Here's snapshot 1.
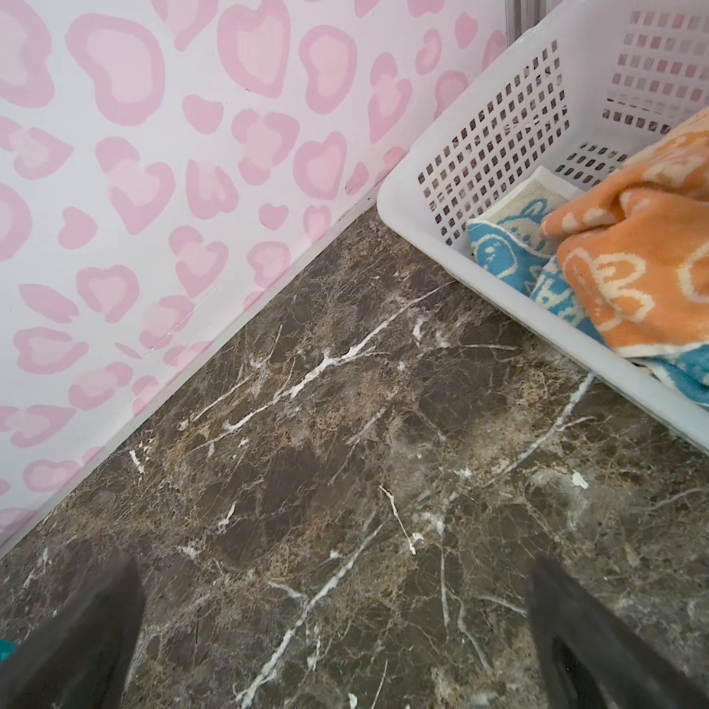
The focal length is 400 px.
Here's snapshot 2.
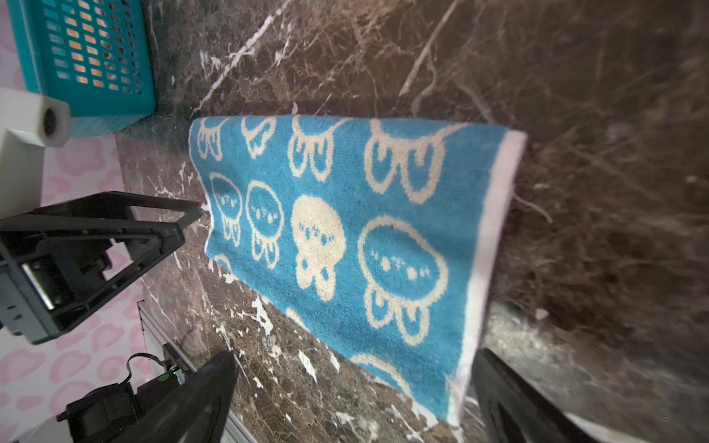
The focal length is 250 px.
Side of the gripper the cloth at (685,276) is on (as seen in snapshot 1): right
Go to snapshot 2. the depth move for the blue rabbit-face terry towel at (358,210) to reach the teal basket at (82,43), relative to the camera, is farther
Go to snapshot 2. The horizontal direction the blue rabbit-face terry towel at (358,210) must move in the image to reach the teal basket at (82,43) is left.
